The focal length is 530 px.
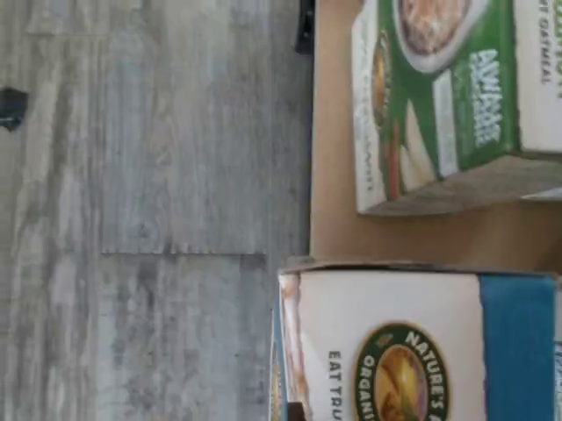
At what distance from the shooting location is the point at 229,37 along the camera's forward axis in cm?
44.4

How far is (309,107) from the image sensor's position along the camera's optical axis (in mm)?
443

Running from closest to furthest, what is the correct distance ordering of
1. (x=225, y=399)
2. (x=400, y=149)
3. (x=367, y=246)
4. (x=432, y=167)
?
(x=432, y=167), (x=400, y=149), (x=367, y=246), (x=225, y=399)

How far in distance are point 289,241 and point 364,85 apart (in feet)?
0.521

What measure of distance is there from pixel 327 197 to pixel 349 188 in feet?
0.053

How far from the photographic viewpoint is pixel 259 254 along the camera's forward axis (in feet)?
1.406

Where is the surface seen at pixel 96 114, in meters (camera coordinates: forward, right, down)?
(0.431, -0.156, -0.086)

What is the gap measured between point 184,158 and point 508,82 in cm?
31.3

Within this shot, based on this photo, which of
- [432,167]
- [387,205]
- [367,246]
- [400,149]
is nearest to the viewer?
[432,167]

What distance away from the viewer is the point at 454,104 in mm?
187

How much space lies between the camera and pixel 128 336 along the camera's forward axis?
41.6 cm

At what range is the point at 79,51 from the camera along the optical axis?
0.435 meters

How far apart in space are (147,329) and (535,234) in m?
0.293

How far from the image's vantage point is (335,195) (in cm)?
35.5

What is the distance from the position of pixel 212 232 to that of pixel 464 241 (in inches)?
7.61

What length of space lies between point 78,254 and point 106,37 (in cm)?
17.9

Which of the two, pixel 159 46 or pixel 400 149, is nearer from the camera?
pixel 400 149

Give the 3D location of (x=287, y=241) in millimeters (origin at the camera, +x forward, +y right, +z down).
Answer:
(431, -1, 18)

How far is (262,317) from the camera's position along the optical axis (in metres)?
0.423

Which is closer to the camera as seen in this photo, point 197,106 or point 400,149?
point 400,149

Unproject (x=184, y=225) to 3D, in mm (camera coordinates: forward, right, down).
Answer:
(427, -84, 5)

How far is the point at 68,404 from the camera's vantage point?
409 millimetres

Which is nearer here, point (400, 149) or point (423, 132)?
point (423, 132)
